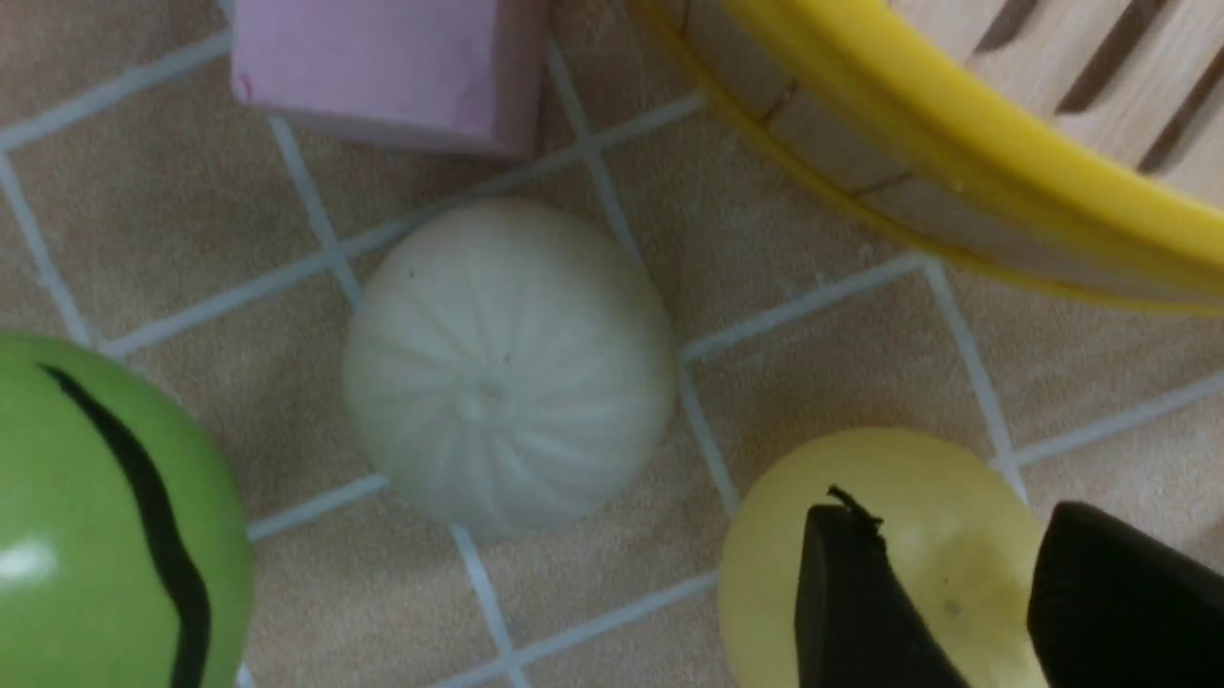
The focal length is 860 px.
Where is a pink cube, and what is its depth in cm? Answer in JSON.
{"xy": [388, 73], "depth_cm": 11.5}
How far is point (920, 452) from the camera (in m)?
0.135
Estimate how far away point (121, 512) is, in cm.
10.6
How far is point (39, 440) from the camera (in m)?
0.103
